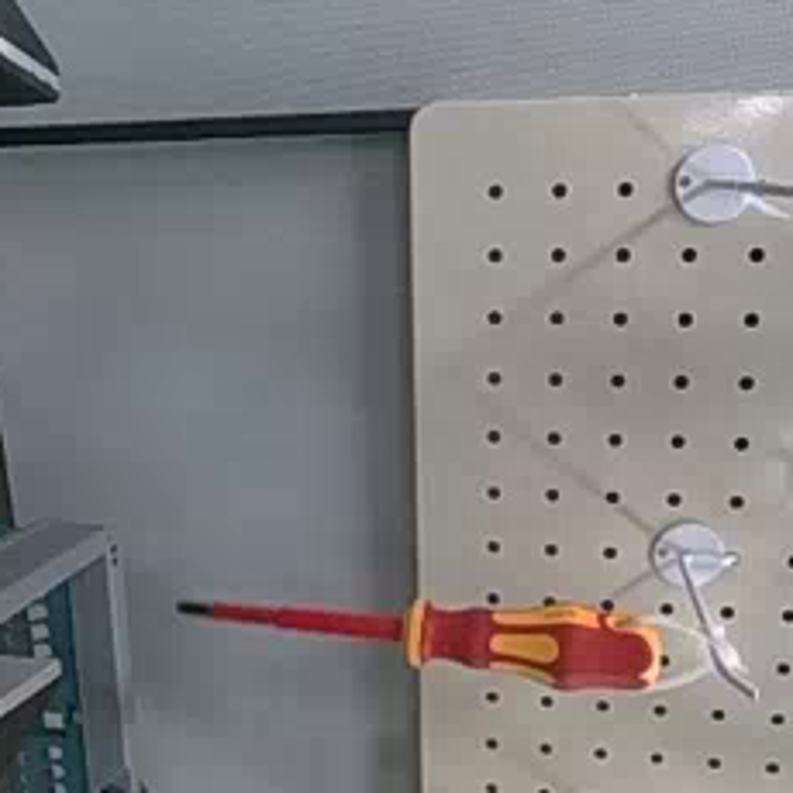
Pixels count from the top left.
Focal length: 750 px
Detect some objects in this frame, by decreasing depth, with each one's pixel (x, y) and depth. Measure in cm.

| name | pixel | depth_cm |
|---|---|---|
| white pegboard hook | [687, 556] | 35.9 |
| red and yellow screwdriver | [560, 646] | 28.5 |

